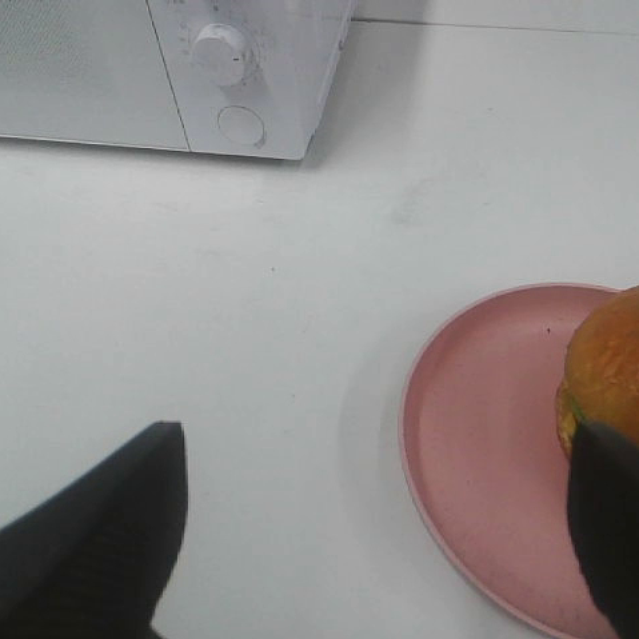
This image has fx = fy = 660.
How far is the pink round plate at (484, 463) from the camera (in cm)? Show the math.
True span: about 18.5 cm
Opposite edges: (506, 293), (508, 611)
Span in the image = sqrt((508 - 506)^2 + (611 - 293)^2) = 318 px
Distance = focal length * true span / span in the image = 660 * 18.5 / 318 = 38.4 cm
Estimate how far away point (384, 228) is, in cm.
49.8
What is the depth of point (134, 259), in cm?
48.2
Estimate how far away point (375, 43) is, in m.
0.663
